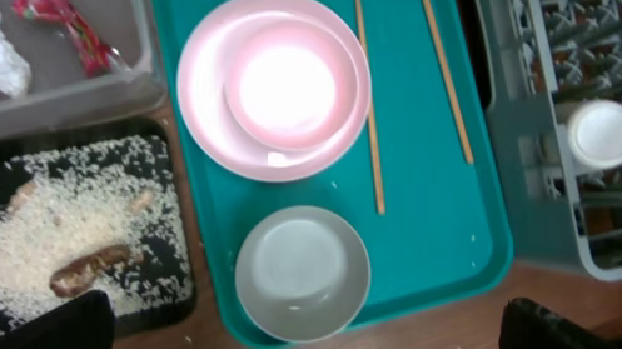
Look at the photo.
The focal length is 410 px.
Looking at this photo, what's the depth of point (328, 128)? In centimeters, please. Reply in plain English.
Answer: Relative to the camera, point (328, 128) sits at a depth of 41 centimeters.
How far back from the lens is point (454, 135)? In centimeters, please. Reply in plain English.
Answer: Relative to the camera, point (454, 135) sits at a depth of 43 centimeters.
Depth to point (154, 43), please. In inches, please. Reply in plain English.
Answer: The estimated depth of point (154, 43) from the camera is 13 inches.
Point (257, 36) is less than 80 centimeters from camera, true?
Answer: yes
